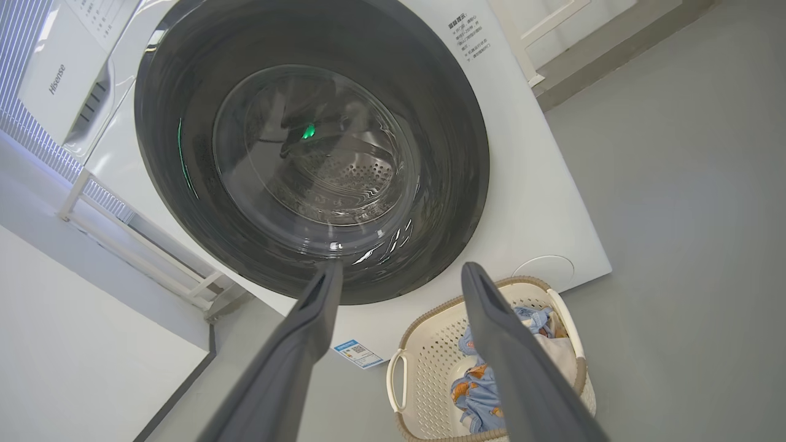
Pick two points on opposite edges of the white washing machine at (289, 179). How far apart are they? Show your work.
True size ~ 69.0 cm
Opposite edges: (97, 179), (571, 179)
Size in pixels = 571 - 97 = 474 px
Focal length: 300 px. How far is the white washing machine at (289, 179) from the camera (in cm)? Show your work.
Depth = focal length * true size / size in pixels = 300 * 69.0 / 474 = 43.7 cm
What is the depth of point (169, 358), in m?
1.446
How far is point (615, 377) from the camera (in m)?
0.421
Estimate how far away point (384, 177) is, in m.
0.472
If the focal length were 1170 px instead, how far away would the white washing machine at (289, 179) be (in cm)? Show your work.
Depth = focal length * true size / size in pixels = 1170 * 69.0 / 474 = 170.3 cm
